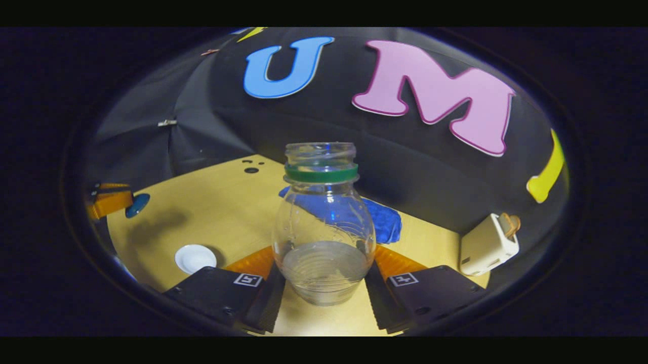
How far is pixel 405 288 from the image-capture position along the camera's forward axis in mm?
60

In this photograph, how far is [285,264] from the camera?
0.09 metres

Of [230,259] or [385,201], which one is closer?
[230,259]

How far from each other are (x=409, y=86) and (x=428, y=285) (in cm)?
39.1

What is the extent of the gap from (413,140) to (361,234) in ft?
1.15

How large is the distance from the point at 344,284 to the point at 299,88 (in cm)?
48.2

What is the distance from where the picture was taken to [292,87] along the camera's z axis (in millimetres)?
369

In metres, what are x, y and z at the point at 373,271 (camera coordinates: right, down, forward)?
(0.033, 0.067, 0.092)

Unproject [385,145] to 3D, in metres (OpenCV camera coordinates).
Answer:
(0.155, -0.117, 0.381)

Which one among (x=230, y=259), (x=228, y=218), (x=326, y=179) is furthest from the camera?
(x=228, y=218)

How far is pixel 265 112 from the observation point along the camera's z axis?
0.46 meters

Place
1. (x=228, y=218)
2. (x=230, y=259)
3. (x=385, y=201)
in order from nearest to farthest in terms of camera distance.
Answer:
(x=230, y=259)
(x=228, y=218)
(x=385, y=201)

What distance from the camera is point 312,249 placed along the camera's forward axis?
0.274 ft

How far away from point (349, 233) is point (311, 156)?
0.05m

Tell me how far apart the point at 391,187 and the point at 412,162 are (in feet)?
0.39

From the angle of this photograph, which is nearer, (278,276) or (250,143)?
(278,276)

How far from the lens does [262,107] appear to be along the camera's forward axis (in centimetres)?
44.3

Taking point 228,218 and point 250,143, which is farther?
point 250,143

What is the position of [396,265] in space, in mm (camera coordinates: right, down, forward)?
(49, 62, 90)

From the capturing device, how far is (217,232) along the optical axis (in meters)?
0.29

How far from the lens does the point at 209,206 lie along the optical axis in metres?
0.35

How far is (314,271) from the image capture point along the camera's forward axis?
86 mm

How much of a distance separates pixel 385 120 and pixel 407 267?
0.36 meters
